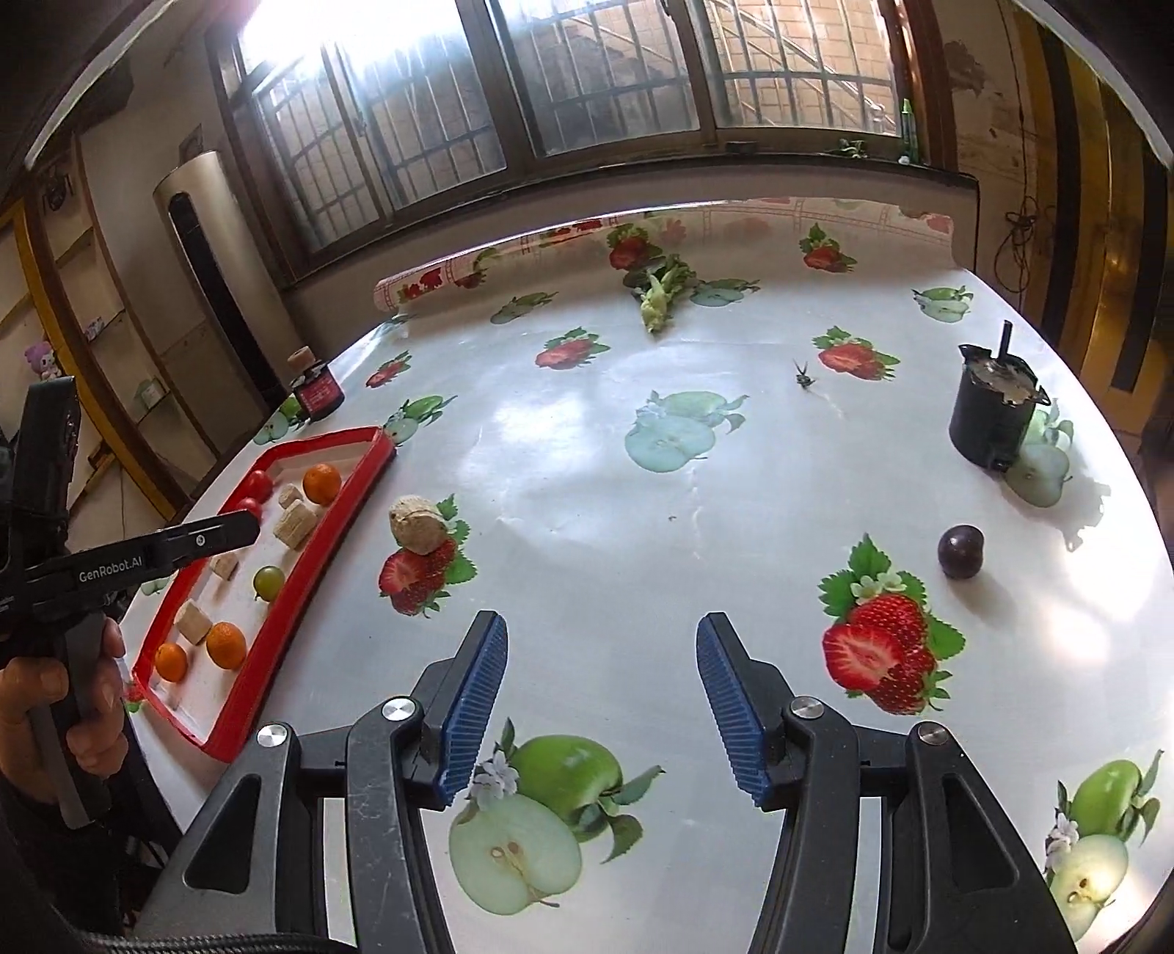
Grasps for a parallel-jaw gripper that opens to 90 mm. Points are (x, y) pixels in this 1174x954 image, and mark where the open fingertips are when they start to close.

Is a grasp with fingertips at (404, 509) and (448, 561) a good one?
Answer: Yes

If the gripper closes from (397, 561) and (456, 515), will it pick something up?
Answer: Yes

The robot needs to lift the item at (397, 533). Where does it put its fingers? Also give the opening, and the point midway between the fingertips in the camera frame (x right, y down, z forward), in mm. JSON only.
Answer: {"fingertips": [[391, 559], [456, 509]], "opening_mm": 55, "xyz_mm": [-114, 19, 280]}

